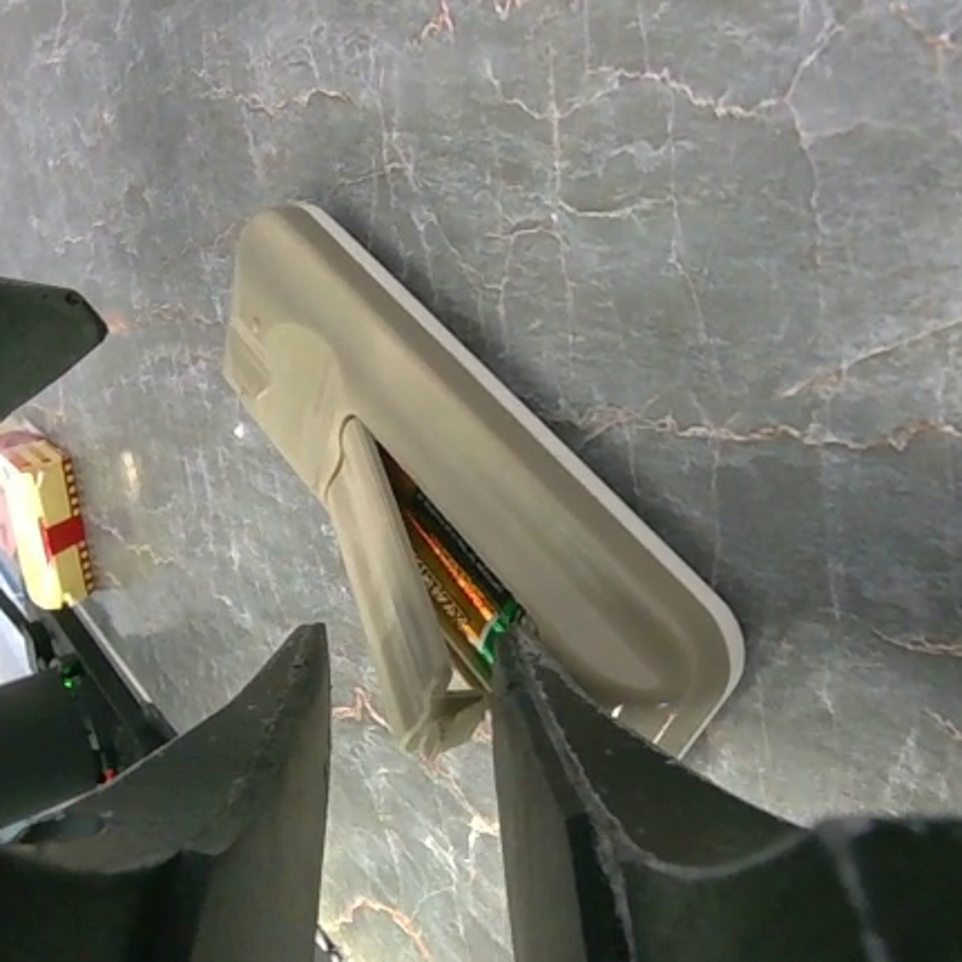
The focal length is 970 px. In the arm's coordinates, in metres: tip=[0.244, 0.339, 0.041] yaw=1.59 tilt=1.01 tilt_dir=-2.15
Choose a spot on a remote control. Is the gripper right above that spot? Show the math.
Remote control: at (601, 568)
Where the gripper would land: (500, 610)
Error right in the image ≈ 0.018 m
Error up in the image ≈ 0.014 m
Image right, in the arm's axes = (cos(yaw), sin(yaw)) = (cos(1.59), sin(1.59)) = (-0.019, 1.000)
Image up, in the arm's axes = (-sin(yaw), cos(yaw)) = (-1.000, -0.019)
Move = error right × image right + error up × image up = 0.018 × (-0.019, 1.000) + 0.014 × (-1.000, -0.019) = (-0.014, 0.018) m
Goal = tip + move = (0.244, 0.339) + (-0.014, 0.018) = (0.230, 0.357) m
Length of the move = √((-0.014)² + 0.018²) = 0.023 m
Lined up (within 0.02 m)? 0.023 ≥ 0.02, so no
